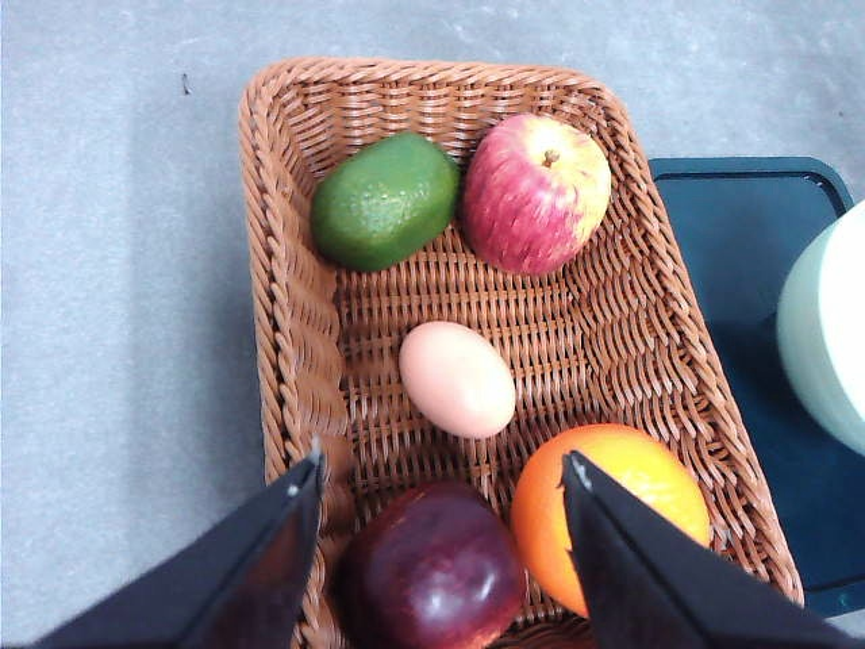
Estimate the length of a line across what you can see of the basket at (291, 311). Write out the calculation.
True span ≈ 19.9 cm
Edge pixels: (257, 360), (701, 312)
Span in pixels = √((701 - 257)² + (360 - 312)²) = 447 px
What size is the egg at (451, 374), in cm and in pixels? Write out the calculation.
True span ≈ 6.0 cm
Edge pixels: (409, 332), (505, 428)
Span in pixels = √((505 - 409)² + (428 - 332)²) = 136 px
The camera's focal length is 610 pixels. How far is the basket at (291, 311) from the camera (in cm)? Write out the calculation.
Depth = focal length × true span / span in pixels = 610 × 19.9 / 447 = 27.2 cm
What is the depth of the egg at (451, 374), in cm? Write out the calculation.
Depth = focal length × true span / span in pixels = 610 × 6.0 / 136 = 26.9 cm
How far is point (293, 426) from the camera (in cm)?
22.6
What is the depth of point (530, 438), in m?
0.30
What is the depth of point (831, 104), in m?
0.47
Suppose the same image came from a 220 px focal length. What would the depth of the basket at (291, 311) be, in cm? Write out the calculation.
Depth = focal length × true span / span in pixels = 220 × 19.9 / 447 = 9.8 cm
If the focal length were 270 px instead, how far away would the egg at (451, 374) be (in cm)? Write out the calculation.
Depth = focal length × true span / span in pixels = 270 × 6.0 / 136 = 11.9 cm
